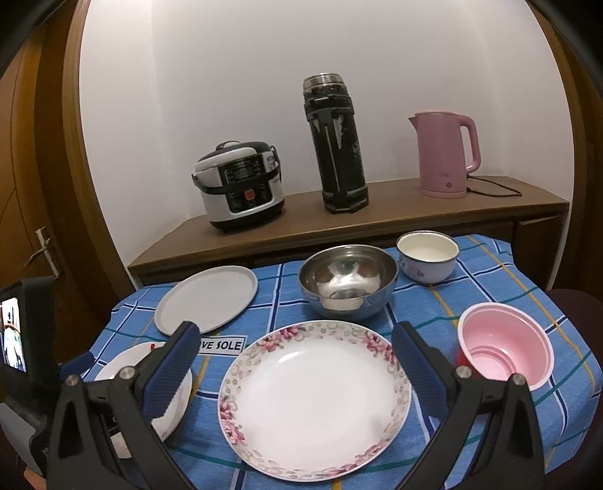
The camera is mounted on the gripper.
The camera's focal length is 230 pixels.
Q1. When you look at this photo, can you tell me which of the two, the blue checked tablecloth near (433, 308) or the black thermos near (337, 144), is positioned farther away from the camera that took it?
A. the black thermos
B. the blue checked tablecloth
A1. A.

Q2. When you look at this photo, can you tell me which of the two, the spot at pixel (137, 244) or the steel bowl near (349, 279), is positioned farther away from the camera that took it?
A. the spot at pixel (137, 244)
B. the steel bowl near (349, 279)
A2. A.

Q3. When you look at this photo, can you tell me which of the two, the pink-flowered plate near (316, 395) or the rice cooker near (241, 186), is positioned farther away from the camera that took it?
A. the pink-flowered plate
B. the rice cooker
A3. B.

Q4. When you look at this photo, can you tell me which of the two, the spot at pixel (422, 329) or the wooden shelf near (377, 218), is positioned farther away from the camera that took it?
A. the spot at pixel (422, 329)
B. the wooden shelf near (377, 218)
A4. B.

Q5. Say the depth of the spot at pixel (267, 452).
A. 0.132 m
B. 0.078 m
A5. A.

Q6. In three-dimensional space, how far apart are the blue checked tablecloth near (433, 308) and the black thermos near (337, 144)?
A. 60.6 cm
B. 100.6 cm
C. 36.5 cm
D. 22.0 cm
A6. C.

